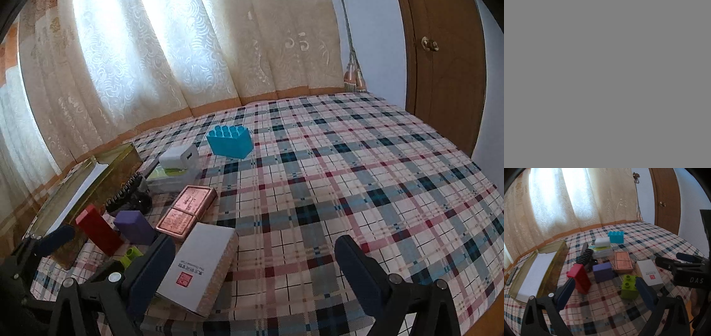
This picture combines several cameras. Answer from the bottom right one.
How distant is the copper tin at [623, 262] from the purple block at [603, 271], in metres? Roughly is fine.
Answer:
0.06 metres
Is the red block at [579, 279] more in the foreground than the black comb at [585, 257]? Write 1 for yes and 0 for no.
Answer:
1
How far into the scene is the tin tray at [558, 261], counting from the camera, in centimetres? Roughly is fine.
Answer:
22 centimetres
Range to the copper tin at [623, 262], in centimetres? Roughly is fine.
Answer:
20 centimetres
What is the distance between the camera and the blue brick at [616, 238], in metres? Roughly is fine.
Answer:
0.30 metres
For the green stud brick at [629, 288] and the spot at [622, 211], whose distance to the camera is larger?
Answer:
the spot at [622, 211]
